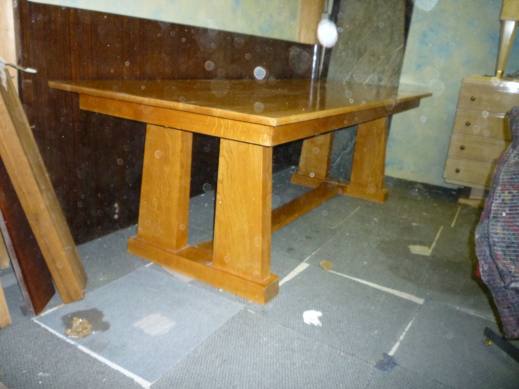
<question>Width of the wooden dining table please. Round it.</question>
<answer>1.2 m</answer>
<question>Depth-wise, the wooden dining table or the drawer front at pixel column 476, row 148: which comes first?</question>
<answer>the wooden dining table</answer>
